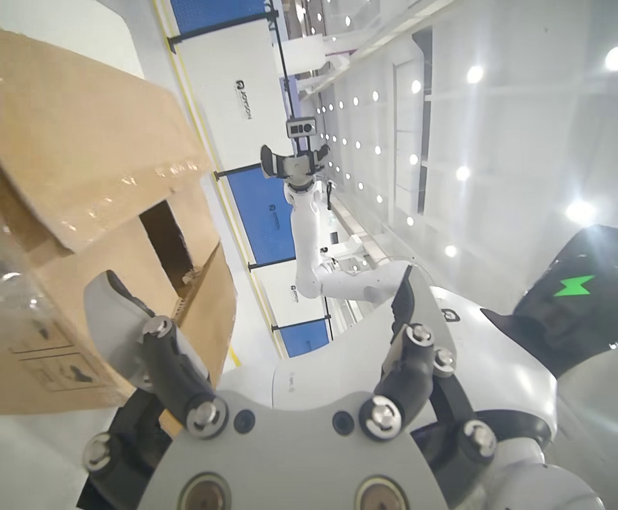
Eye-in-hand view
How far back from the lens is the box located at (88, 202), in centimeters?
13.4
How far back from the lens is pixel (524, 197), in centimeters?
325.7
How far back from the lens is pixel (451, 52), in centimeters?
352.0
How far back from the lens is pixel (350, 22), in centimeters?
477.1
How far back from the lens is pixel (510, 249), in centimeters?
367.0
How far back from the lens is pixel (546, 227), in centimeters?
309.5
